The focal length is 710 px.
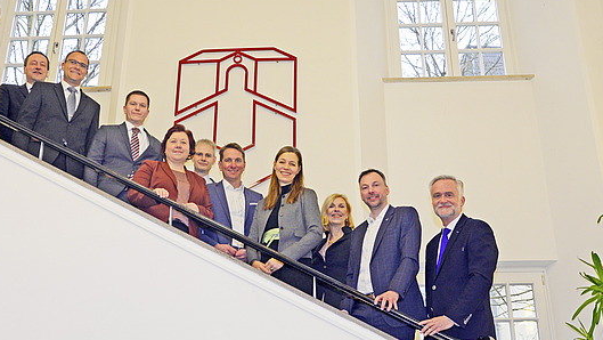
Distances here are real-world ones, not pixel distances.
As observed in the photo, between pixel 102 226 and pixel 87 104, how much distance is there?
1.05 meters

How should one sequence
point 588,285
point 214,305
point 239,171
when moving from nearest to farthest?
point 214,305 < point 239,171 < point 588,285

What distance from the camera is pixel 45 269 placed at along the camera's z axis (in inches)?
139

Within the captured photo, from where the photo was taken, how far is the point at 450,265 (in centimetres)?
345

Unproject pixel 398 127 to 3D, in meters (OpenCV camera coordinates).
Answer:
(0.88, -0.39, 6.44)

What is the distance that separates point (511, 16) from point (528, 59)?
2.06 ft

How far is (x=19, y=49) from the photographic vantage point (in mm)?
7328

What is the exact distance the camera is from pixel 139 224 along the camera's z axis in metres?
3.58

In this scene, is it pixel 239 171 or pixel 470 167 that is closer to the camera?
pixel 239 171

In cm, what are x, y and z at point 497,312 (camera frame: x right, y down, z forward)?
(166, 120, 602)

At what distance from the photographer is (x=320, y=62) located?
21.6ft

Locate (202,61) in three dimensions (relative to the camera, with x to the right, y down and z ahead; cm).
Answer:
(-93, -102, 663)

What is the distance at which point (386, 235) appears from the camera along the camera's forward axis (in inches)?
140

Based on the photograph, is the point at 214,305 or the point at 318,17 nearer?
the point at 214,305

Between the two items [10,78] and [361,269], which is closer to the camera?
[361,269]

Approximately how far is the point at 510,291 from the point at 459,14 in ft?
9.48

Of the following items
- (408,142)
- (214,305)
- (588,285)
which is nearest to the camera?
(214,305)

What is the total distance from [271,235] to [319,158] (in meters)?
2.43

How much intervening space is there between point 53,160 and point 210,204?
94 centimetres

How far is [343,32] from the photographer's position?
263 inches

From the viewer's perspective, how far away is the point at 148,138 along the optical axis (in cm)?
429

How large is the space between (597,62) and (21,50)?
219 inches

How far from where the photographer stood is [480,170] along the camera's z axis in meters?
6.24
